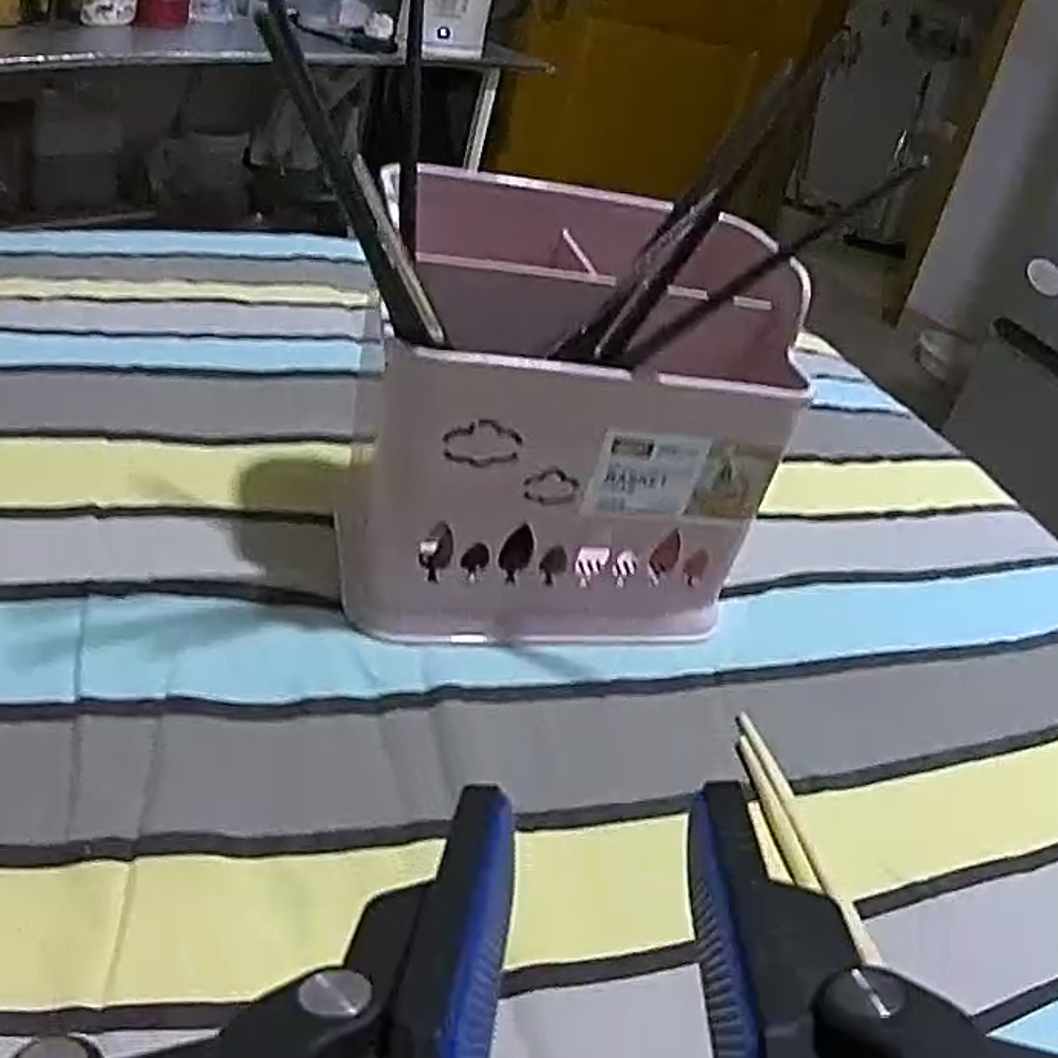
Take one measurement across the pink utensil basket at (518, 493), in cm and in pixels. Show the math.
True size ≈ 17.0 cm
Edge pixels: (541, 640), (617, 195)
Apparent size = sqrt((617 - 541)^2 + (640 - 195)^2) = 451 px
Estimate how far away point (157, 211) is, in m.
1.391
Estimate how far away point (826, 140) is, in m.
3.516
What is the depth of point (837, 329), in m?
2.932
